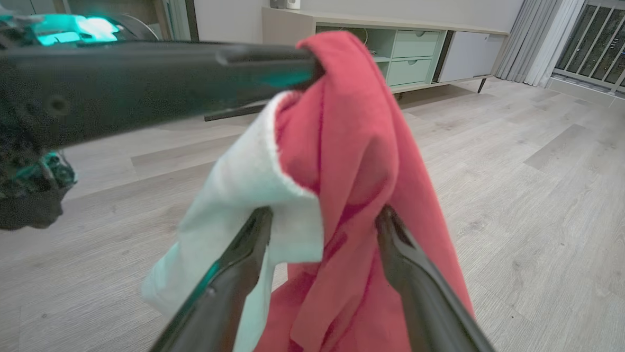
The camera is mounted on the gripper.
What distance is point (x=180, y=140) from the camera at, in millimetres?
1207
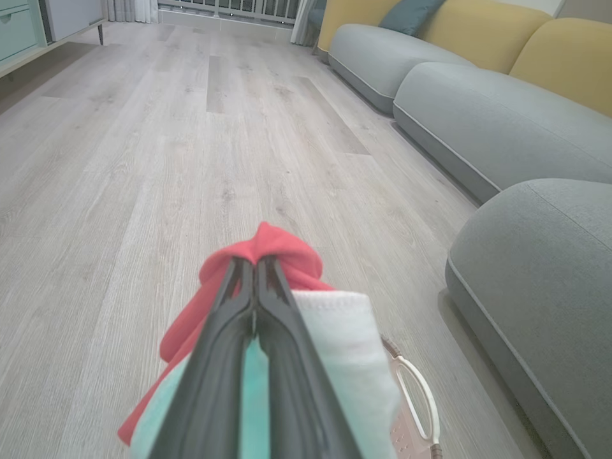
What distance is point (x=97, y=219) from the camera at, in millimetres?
753
